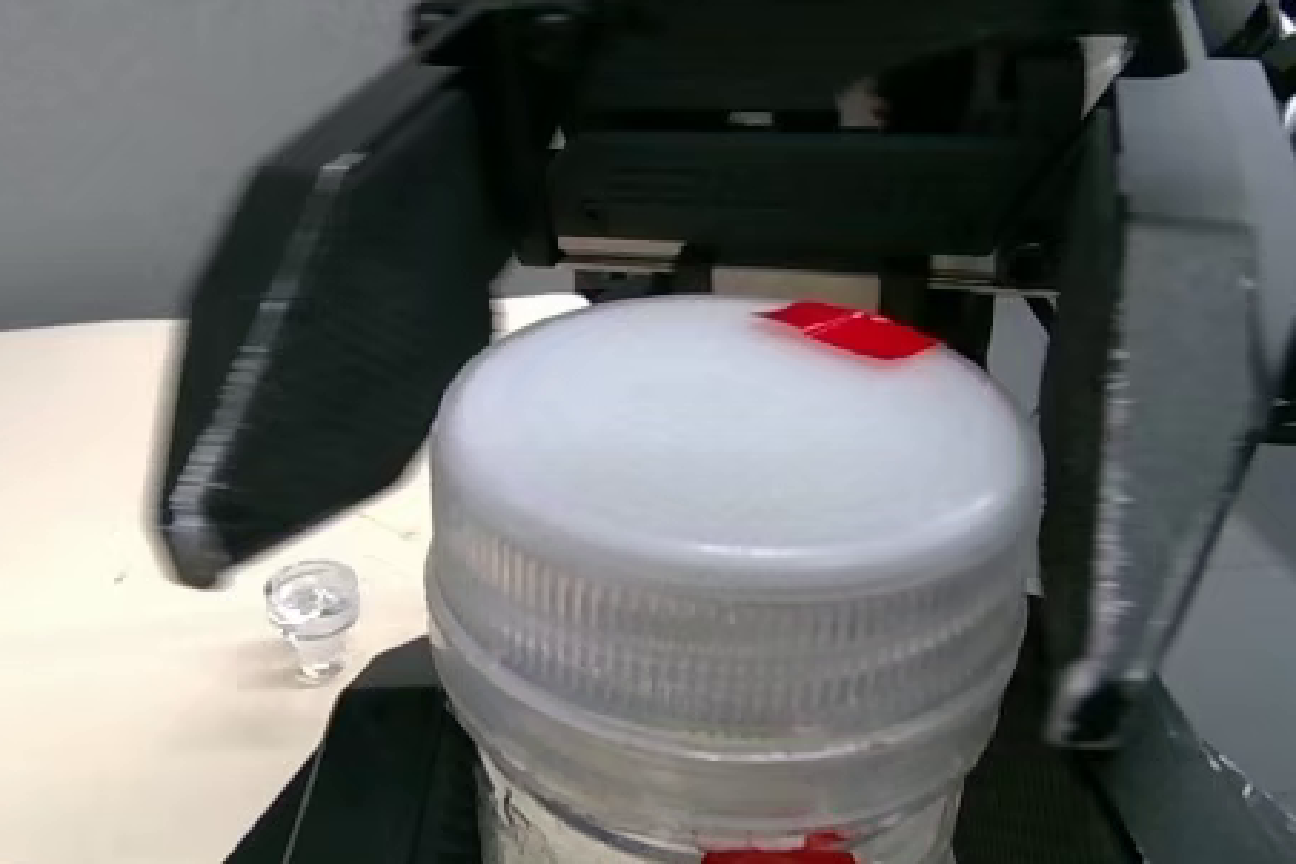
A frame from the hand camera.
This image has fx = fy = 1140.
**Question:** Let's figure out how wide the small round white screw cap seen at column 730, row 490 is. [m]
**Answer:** Roughly 0.033 m.

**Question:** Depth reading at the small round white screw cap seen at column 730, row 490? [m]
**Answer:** Roughly 0.059 m.

